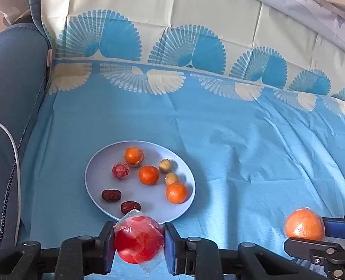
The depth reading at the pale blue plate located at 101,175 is 17 inches.
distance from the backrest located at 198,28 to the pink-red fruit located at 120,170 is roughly 23 inches
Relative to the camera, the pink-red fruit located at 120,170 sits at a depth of 17 inches.
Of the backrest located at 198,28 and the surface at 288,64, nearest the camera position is the backrest located at 198,28.
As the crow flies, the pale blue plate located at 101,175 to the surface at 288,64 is 34 inches.
